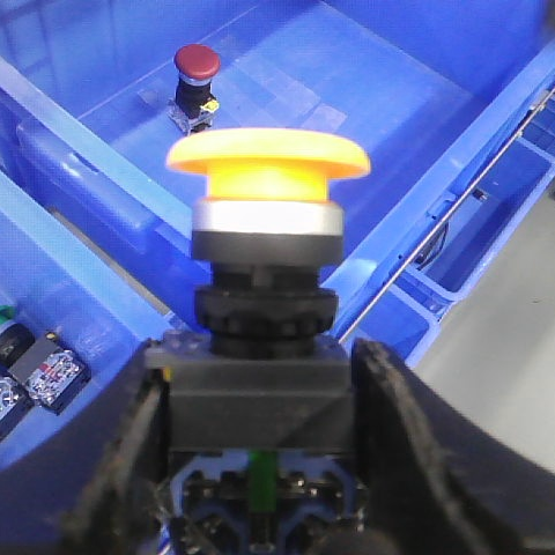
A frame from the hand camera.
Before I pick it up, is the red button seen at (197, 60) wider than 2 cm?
Yes
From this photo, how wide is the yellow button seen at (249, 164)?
Approximately 1.2 cm
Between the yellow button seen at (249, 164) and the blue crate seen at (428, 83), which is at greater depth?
The blue crate
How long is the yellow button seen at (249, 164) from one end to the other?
Approximately 3.9 cm
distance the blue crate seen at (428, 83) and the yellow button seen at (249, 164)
Approximately 56.5 cm
